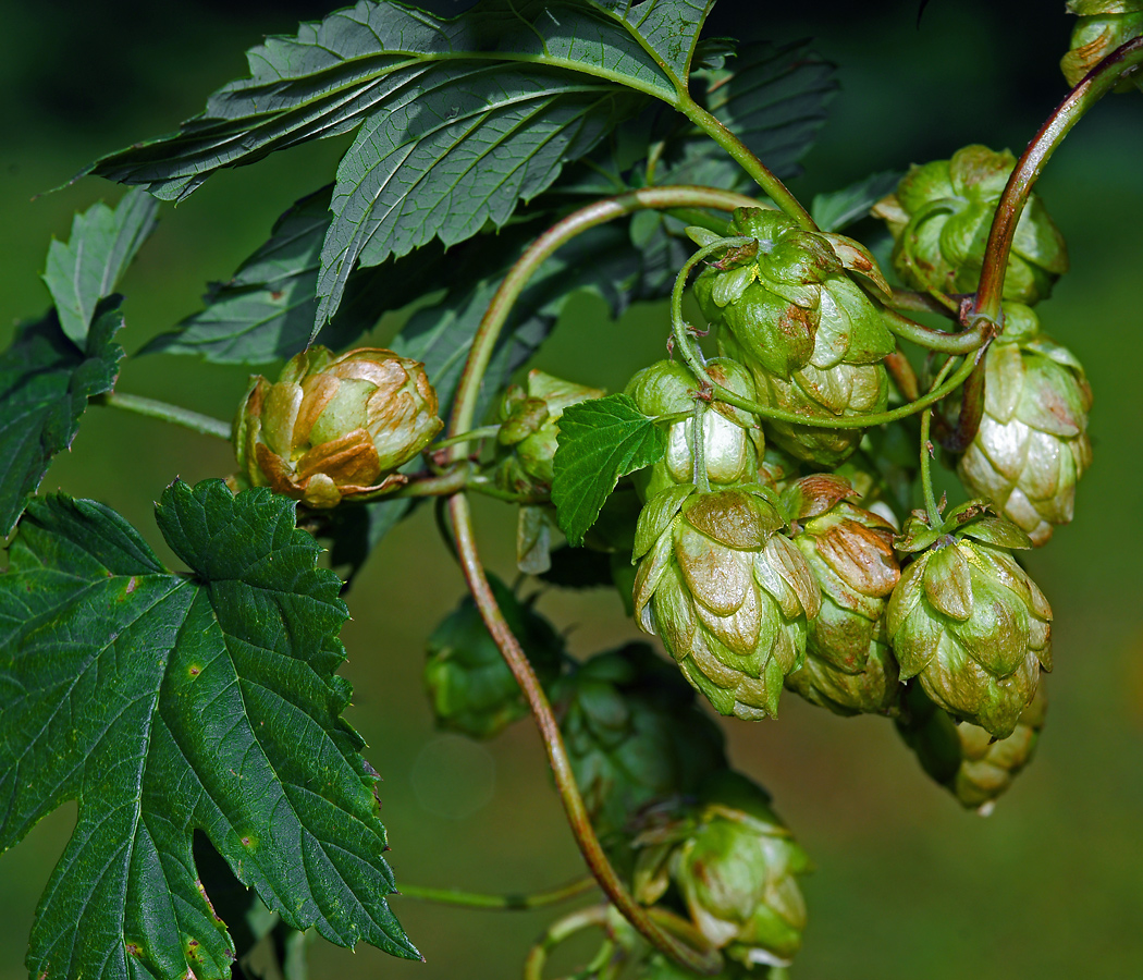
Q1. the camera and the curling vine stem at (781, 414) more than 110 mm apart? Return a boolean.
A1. true

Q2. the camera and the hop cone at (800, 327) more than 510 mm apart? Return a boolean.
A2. false

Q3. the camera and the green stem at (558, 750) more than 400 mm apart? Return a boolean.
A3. false

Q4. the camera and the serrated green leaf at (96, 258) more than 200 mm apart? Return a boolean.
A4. true

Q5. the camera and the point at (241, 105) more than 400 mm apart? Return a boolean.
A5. false

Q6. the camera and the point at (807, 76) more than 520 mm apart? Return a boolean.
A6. false

